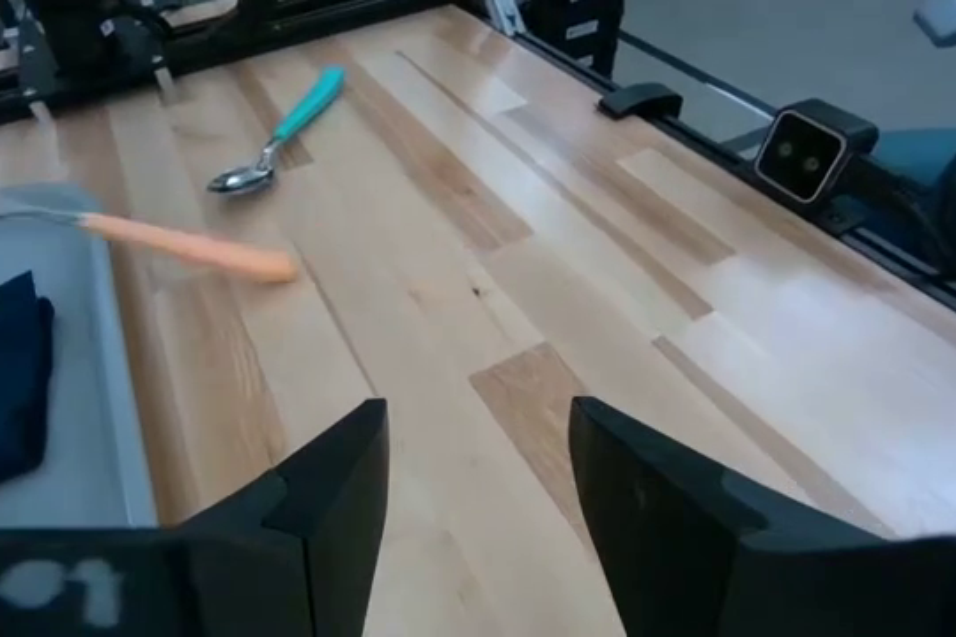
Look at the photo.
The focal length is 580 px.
Q1. Suppose a sheet of paper hides the photo's right half. Would most of the tray @ (87, 489) be hidden?
[1] yes [2] no
A1. [2] no

Q2. Suppose a fan blew on the tray @ (87, 489) from the side that faces away from the centre of the picture. Which way would it get pushed, right or left?
[1] right [2] left
A2. [1] right

Q3. Measuring the gap starting at the cream handle @ (269, 266) and ending at the gripper, which direction would the ruler point, from the camera's view, right or left?
[1] left [2] right
A3. [2] right

